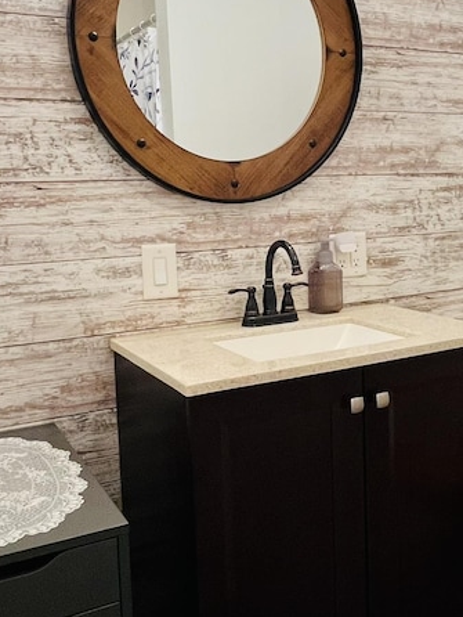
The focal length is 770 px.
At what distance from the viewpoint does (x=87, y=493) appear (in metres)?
1.43

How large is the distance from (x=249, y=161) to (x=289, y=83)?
0.25 metres

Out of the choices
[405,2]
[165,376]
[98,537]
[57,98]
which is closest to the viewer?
[98,537]

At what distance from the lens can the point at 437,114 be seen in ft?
7.48

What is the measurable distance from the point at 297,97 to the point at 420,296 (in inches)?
28.7

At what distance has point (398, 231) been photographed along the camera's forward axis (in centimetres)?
226

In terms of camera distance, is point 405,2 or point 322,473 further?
point 405,2

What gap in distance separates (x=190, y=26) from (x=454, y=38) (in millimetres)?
870

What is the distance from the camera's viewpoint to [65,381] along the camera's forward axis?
1885 millimetres

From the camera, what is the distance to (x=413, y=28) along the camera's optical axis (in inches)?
86.7

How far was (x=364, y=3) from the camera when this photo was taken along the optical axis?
2114 mm

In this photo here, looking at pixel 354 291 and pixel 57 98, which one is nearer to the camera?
pixel 57 98

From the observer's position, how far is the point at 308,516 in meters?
1.60

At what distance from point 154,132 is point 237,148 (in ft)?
0.75

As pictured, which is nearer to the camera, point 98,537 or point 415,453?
point 98,537

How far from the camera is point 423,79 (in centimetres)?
224

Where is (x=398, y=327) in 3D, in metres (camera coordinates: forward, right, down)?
(1.90, 0.42, 0.05)

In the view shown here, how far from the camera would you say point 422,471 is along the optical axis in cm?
174

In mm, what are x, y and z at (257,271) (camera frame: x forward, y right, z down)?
(2071, 73, -100)

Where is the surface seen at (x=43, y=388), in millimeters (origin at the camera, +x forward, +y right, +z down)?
(1867, -437, 184)

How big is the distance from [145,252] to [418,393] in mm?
745

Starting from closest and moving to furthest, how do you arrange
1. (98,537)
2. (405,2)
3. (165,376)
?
(98,537), (165,376), (405,2)

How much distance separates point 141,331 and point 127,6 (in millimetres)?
787
